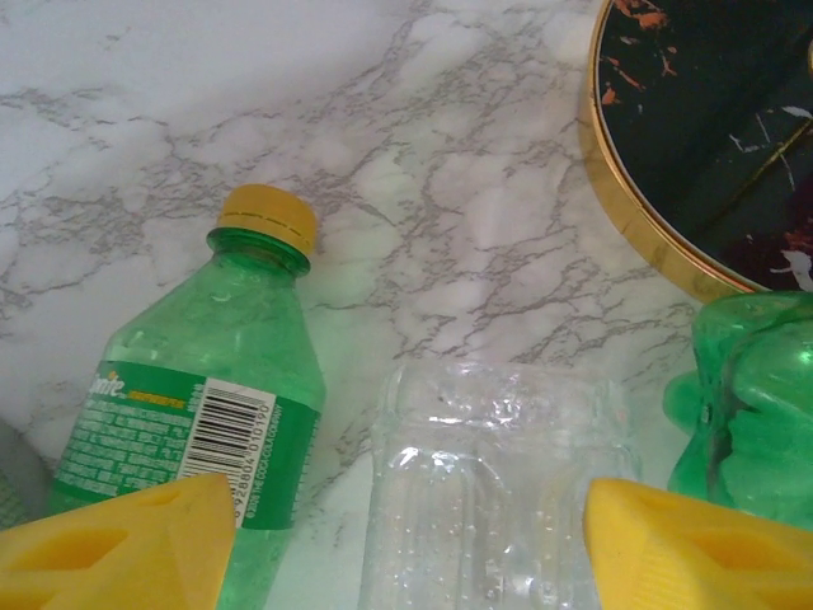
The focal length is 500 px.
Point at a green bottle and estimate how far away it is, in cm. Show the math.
Position in the image: (207, 384)
Opposite edges: (108, 345), (315, 425)
Size in the image = sqrt((315 - 108)^2 + (425 - 345)^2) = 222 px
True size: about 5.6 cm
Depth = focal length * true size / size in the image = 500 * 5.6 / 222 = 12.6 cm
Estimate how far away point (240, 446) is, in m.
0.116
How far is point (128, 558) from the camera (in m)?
0.062
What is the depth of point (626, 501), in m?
0.078
